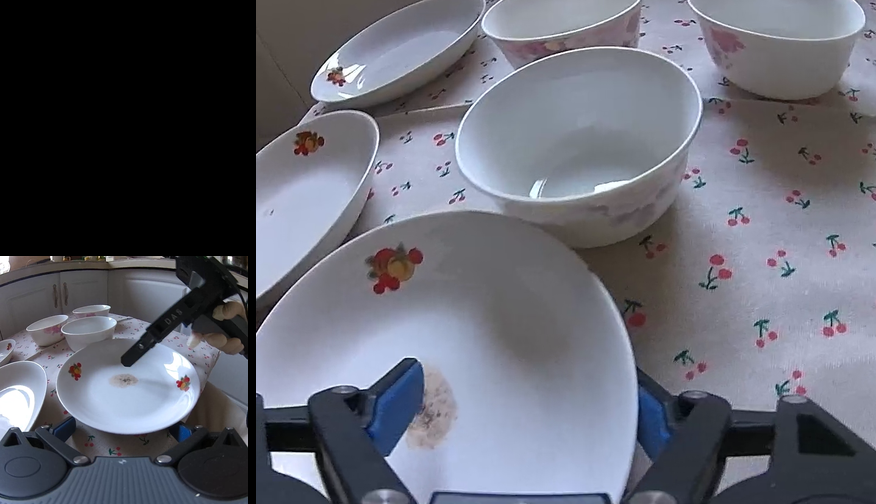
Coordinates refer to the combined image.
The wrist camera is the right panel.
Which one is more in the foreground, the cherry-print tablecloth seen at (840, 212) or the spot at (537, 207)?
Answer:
the spot at (537, 207)
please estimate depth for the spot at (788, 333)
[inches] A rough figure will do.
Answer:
6 inches
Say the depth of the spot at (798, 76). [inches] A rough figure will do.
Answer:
8 inches
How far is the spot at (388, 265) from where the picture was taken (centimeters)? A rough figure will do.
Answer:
21 centimeters
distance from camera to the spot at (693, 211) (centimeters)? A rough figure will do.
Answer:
21 centimeters
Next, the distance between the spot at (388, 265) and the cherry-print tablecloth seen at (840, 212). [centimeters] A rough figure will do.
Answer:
22 centimeters
